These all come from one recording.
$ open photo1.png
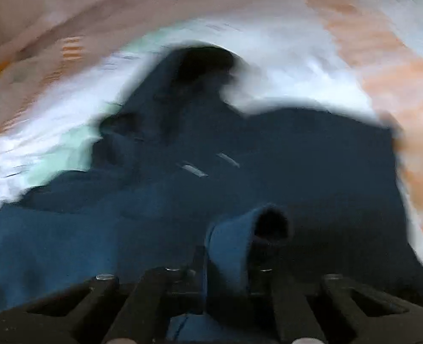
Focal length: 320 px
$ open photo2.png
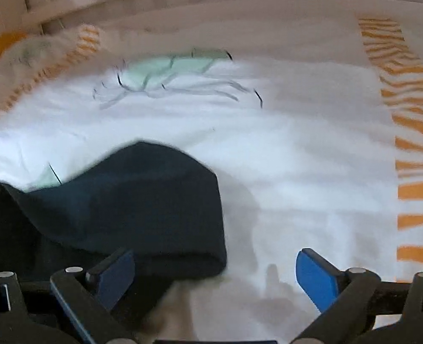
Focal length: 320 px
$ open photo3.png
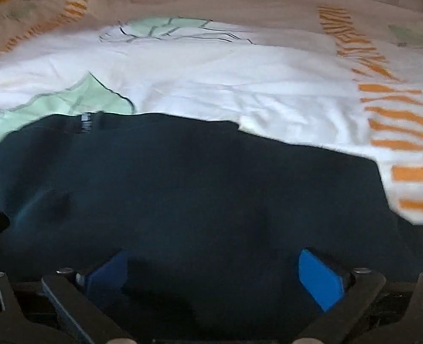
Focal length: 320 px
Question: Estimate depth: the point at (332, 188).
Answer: 6.6 inches.

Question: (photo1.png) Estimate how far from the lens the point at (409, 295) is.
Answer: 4.5 inches.

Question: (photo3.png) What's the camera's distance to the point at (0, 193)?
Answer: 7.4 inches.

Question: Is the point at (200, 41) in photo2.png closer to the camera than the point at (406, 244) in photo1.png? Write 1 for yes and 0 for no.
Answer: 0

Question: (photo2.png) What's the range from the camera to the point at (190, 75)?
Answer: 19.0 inches.

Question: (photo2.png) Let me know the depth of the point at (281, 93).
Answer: 15.2 inches.

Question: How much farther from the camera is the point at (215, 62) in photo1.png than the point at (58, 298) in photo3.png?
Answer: 12.0 inches.

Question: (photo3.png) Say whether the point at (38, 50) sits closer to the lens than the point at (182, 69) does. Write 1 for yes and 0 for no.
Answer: 0

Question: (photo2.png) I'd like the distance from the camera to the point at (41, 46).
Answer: 34.8 inches.

